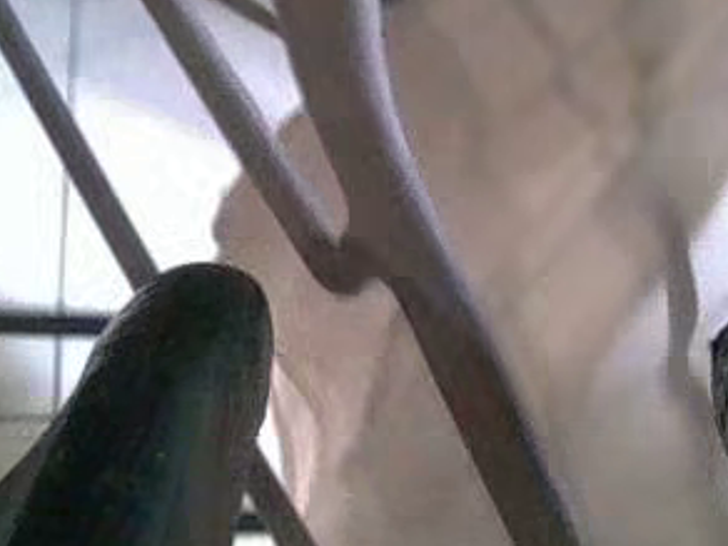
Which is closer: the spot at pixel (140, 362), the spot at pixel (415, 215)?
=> the spot at pixel (140, 362)
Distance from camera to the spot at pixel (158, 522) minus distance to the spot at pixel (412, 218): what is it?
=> -0.038 m
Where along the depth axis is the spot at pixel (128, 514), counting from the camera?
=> 0.063 m
